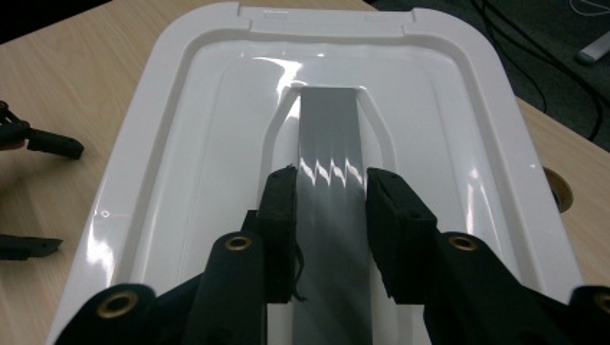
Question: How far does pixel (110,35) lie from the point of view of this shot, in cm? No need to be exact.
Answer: 40

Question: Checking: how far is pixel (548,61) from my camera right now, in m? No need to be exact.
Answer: 1.25

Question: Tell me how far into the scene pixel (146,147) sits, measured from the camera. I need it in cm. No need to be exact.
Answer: 12

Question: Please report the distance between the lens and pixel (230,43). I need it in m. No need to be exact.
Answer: 0.17

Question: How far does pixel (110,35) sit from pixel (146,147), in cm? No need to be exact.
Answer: 38

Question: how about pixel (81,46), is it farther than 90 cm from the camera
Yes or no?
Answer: No

